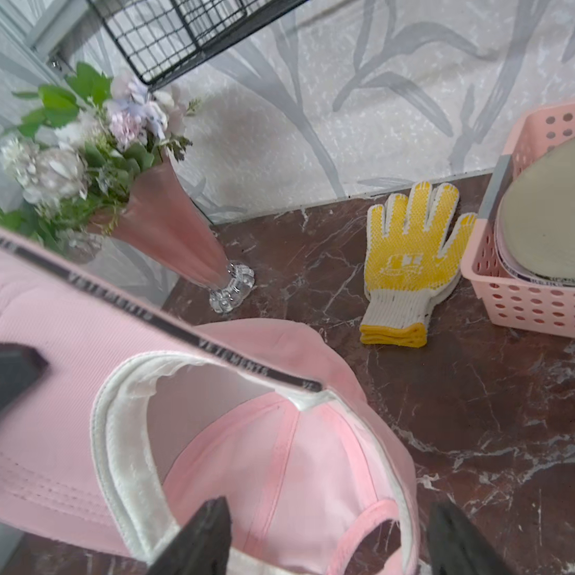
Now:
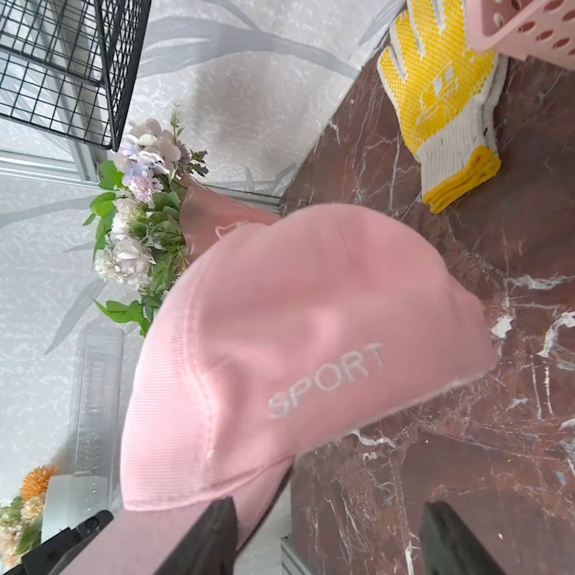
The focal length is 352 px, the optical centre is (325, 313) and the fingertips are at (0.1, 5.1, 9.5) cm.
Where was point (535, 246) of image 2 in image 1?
[424, 415]
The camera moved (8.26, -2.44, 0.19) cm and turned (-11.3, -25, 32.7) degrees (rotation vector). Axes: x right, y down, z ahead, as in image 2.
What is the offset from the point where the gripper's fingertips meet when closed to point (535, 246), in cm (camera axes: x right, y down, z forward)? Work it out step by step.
Same point in image 1: (424, 415)
Lens distortion: small
Without the rotation = (424, 415) rotated by (11.3, 25, -32.7) degrees = (648, 226)
Parallax in x = 648 - 535 = 113 px
Pixels from centre = 648 - 325 = 323 px
Depth = (focal length * move right - pixels from centre * move ahead) / parallax = (352 * 8.26 - 323 * 0.19) / 113 = (2907.52 - 61.37) / 113 = 2846.15 / 113 = 25.2 cm
Right of the camera: about 15.1 cm
Down from the camera: about -4.5 cm
Offset = (right, down, depth) - fingertips = (15.1, -4.5, 25.2) - (0.1, 5.1, 9.5) = (15.0, -9.6, 15.7) cm
Between the fingers? no
